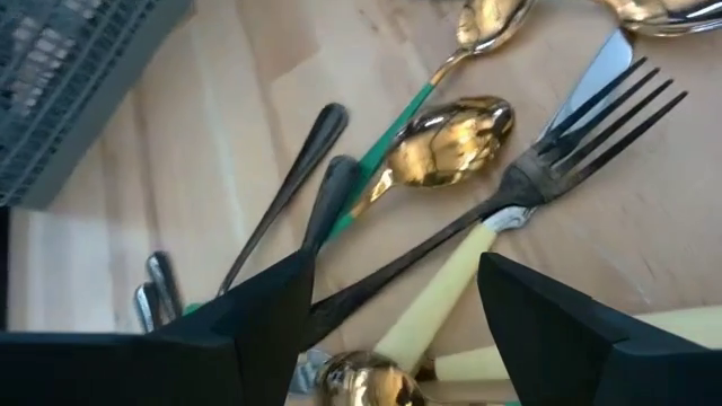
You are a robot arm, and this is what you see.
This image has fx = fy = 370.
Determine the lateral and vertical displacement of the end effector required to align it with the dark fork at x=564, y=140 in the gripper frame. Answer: The end effector points straight at the dark fork at x=564, y=140 after shifting 8.0cm to the right and 2.8cm up.
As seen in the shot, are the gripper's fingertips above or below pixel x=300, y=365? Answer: The gripper's fingertips appear above pixel x=300, y=365 in the shot.
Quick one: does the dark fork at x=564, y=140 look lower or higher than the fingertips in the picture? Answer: In the picture, the dark fork at x=564, y=140 appears higher than the fingertips.
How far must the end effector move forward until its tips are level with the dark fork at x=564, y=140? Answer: The forward distance from the fingertips along the gripper's axis to the dark fork at x=564, y=140 is 6.7cm.
